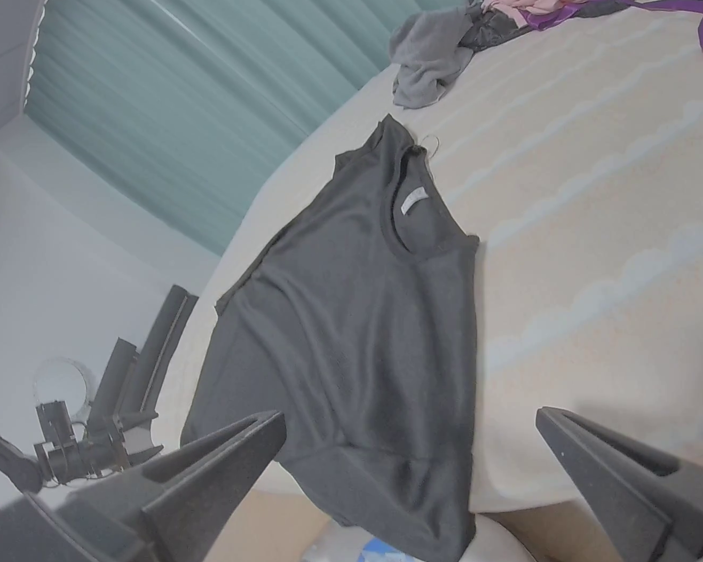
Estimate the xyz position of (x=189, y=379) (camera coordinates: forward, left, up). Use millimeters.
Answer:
(628, 406, -238)

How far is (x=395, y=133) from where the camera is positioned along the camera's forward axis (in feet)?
1.168

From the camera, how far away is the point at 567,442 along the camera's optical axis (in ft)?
0.194

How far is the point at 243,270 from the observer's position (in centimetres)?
69.1

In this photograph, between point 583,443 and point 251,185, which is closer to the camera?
point 583,443

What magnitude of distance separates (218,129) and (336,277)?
6.382 ft

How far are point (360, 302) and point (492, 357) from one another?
134mm

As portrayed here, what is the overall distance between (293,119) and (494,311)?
6.065 ft

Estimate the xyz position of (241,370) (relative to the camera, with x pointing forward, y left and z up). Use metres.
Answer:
(0.378, 0.158, -0.125)

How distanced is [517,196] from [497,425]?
154 millimetres

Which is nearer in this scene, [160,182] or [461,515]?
[461,515]

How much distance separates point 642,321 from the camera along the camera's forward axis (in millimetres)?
79

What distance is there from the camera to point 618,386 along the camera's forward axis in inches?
3.08

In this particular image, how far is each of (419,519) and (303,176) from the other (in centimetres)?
80.0

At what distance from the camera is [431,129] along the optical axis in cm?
33.1

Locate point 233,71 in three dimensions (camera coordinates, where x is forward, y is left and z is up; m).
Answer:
(1.389, 0.761, 1.235)

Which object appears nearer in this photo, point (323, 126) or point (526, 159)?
point (526, 159)

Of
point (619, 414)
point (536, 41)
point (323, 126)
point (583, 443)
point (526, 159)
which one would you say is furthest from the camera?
point (323, 126)

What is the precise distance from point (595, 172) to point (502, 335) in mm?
125

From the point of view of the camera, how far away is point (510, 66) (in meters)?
0.275

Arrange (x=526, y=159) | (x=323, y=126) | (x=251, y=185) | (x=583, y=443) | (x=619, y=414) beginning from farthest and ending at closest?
1. (x=251, y=185)
2. (x=323, y=126)
3. (x=526, y=159)
4. (x=619, y=414)
5. (x=583, y=443)

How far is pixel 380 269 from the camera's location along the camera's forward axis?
24.7 cm

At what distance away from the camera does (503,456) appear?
107 millimetres
